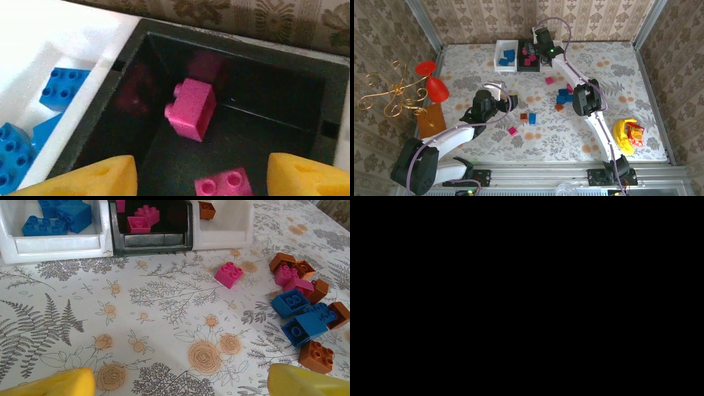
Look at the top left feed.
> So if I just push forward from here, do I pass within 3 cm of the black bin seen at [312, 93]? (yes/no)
No
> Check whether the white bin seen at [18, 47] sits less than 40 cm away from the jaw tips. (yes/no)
Yes
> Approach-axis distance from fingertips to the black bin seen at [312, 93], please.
0.066 m in the pointing direction.
